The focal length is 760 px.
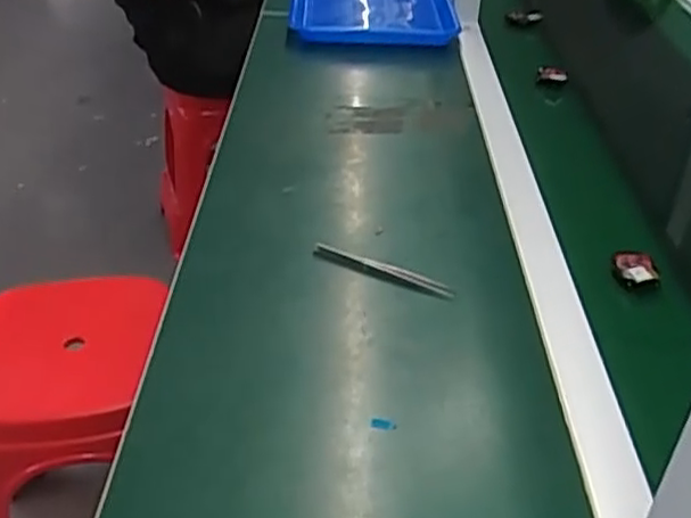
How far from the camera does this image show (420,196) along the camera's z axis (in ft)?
2.46

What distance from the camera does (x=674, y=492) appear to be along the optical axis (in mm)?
352

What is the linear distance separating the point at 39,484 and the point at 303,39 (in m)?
0.86

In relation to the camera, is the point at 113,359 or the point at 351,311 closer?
the point at 351,311

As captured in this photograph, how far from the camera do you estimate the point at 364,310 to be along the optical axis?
610mm

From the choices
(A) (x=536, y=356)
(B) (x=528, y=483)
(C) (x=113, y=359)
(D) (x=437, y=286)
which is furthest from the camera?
(C) (x=113, y=359)

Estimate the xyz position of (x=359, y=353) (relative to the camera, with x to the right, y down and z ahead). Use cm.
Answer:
(1.0, 7.1, 57.1)

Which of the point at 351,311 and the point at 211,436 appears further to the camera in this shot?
the point at 351,311

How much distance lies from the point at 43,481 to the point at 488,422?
1.04 m

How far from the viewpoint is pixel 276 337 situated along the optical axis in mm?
580

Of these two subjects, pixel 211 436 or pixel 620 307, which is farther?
pixel 620 307

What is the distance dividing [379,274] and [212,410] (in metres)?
0.20

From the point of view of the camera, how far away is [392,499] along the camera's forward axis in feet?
1.54

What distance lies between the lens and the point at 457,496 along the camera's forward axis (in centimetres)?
46.6

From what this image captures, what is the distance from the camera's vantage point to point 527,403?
0.52 metres

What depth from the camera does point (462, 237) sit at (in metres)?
0.67

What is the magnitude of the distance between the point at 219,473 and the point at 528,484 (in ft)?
0.64

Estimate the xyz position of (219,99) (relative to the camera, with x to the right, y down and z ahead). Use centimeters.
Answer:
(-25.1, -31.7, 154.0)

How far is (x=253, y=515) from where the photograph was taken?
45.7 cm

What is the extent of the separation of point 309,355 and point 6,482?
545 millimetres

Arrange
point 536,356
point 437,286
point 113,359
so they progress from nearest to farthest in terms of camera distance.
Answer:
point 536,356 < point 437,286 < point 113,359

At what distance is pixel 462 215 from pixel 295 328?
210mm

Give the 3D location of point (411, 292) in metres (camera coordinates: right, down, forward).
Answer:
(0.055, 0.027, 0.632)
